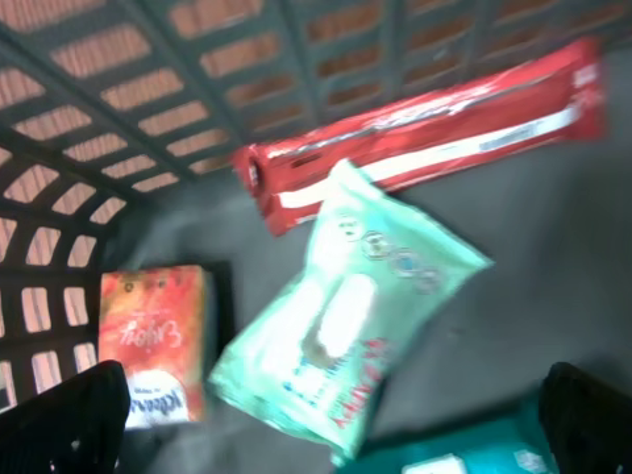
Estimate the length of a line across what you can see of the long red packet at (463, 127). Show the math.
True span ≈ 17.4 cm
Endpoints: (250, 195), (599, 84)
Apparent span = √((599 − 250)² + (195 − 84)²) = 366 px
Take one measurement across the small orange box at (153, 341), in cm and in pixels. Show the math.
True span ≈ 7.3 cm
Endpoints: (149, 425), (157, 269)
Apparent span = √((157 − 149)² + (425 − 269)²) = 156 px
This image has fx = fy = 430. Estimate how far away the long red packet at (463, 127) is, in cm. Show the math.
Distance = focal length × true span / apparent span = 430 × 17.4 / 366 = 20.4 cm
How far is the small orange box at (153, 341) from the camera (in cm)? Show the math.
Distance = focal length × true span / apparent span = 430 × 7.3 / 156 = 20.1 cm
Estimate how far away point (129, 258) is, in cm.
23.8
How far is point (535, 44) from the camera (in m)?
0.183
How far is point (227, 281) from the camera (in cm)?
23.3
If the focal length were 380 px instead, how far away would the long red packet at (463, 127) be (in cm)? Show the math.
Distance = focal length × true span / apparent span = 380 × 17.4 / 366 = 18.1 cm
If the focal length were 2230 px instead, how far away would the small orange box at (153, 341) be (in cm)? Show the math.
Distance = focal length × true span / apparent span = 2230 × 7.3 / 156 = 104.4 cm
